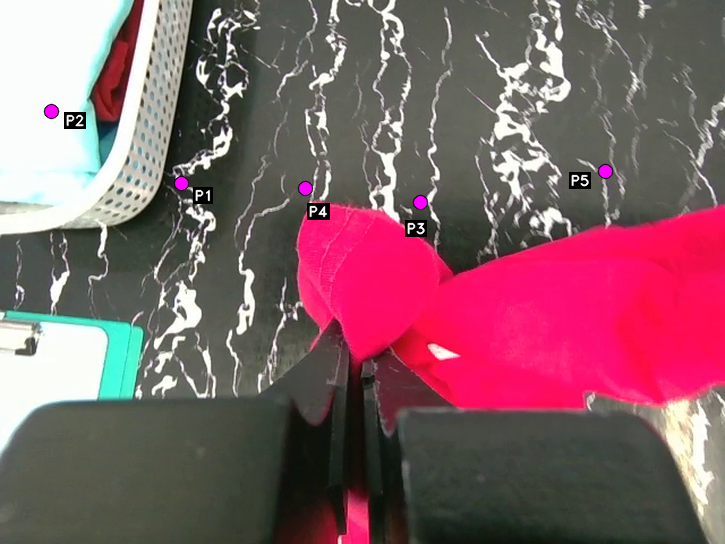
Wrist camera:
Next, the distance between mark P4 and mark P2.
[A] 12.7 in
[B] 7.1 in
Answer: [B]
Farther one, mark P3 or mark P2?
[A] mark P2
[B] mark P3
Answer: [B]
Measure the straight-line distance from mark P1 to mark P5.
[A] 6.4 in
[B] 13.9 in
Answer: [B]
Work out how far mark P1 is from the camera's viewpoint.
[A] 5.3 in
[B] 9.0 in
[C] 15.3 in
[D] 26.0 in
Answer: [C]
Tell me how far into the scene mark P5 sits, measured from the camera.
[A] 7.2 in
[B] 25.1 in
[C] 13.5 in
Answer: [C]
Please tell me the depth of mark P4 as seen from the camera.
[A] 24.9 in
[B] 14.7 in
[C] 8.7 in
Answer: [B]
